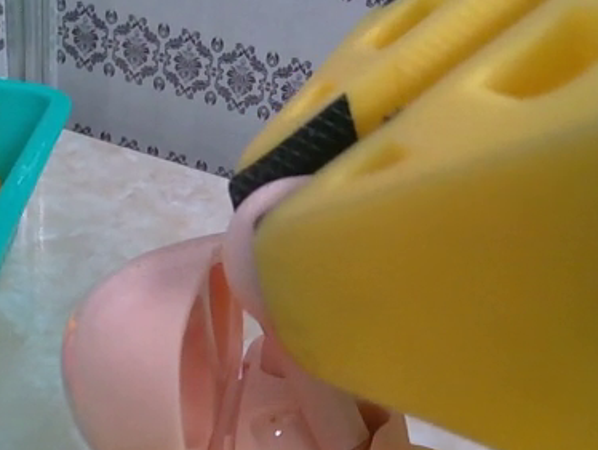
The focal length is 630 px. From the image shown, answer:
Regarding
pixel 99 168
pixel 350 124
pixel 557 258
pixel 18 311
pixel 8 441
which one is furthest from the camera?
pixel 99 168

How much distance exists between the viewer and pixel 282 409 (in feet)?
0.237

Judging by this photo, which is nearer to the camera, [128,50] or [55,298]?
[55,298]

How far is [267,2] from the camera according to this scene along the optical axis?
2.008 ft

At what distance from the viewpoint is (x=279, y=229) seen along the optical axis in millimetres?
52

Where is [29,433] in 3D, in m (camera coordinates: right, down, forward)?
(-0.132, 0.102, 0.303)

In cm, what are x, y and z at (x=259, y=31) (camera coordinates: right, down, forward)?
(-3.8, -18.9, 62.6)

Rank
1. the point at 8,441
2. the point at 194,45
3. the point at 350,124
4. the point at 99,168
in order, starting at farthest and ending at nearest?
the point at 194,45
the point at 99,168
the point at 8,441
the point at 350,124

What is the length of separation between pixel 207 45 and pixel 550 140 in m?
0.644

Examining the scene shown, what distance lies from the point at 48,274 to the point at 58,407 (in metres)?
0.123

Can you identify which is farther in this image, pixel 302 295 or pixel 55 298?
pixel 55 298

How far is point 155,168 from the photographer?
59.3 cm

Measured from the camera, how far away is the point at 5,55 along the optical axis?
68.3 cm

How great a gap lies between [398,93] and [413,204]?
26 millimetres

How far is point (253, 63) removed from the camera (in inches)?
25.20

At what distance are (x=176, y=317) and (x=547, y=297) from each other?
0.037 m

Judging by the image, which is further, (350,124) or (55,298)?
(55,298)

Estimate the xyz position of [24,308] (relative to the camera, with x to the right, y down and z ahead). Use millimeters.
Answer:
(-168, 51, 384)

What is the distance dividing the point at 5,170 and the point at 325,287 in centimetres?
42.4

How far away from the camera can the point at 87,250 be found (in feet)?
1.484

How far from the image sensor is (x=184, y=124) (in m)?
0.689

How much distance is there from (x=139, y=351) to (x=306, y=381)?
1.7 centimetres

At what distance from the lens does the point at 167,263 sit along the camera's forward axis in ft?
0.227
